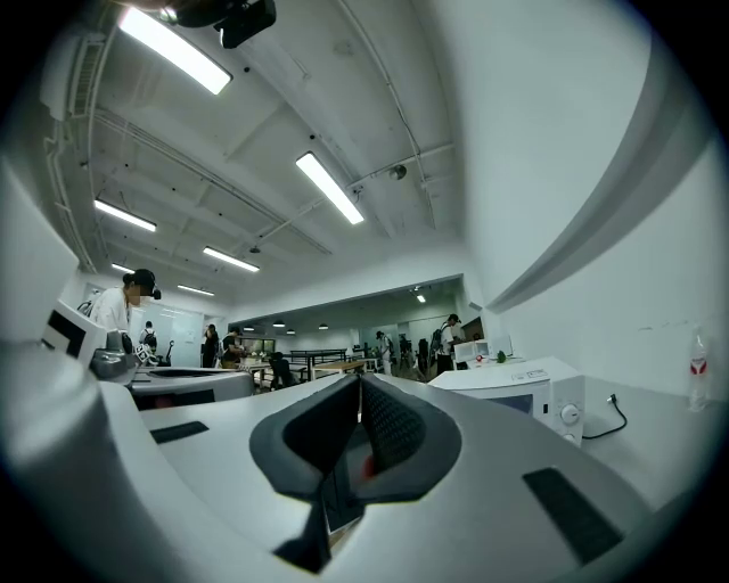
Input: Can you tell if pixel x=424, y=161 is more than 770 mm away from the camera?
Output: Yep
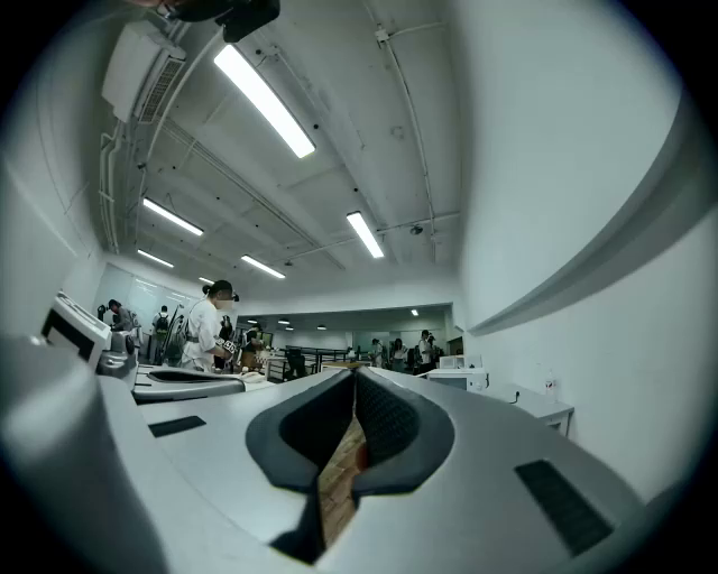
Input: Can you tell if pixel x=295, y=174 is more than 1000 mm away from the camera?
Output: Yep
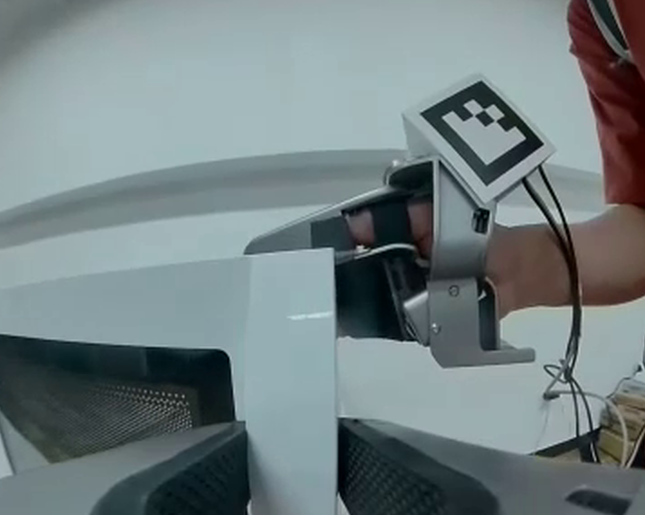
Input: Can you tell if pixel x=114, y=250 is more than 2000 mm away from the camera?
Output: Nope
